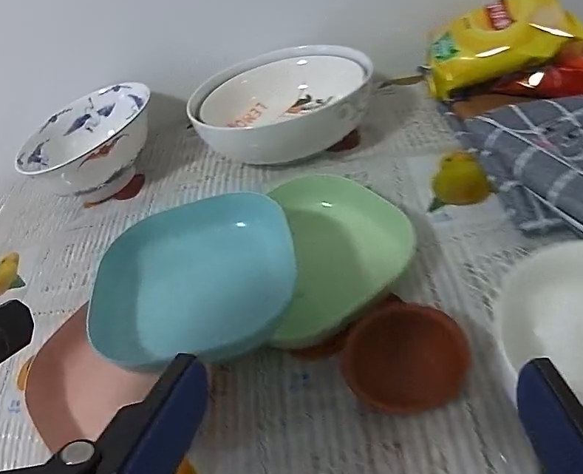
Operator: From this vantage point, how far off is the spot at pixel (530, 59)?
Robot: 0.391m
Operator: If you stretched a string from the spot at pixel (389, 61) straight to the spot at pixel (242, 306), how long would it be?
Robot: 0.404m
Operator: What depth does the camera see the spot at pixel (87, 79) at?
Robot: 0.538m
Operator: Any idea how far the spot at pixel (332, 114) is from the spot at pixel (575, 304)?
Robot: 0.256m
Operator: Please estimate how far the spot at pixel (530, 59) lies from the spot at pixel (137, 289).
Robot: 0.420m
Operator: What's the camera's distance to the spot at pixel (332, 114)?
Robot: 0.391m
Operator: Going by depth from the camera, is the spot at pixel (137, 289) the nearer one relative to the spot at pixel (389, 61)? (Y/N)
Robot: Y
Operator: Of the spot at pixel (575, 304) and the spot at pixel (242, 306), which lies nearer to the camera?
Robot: The spot at pixel (575, 304)
